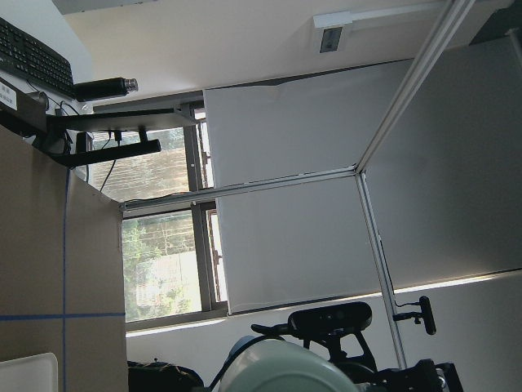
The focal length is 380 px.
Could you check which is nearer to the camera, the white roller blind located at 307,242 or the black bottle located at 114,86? the black bottle
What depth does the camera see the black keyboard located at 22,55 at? roughly 42.8 inches
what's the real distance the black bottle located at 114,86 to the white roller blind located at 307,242 roughly 64.9 inches
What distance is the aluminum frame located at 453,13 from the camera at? roughly 27.4 inches
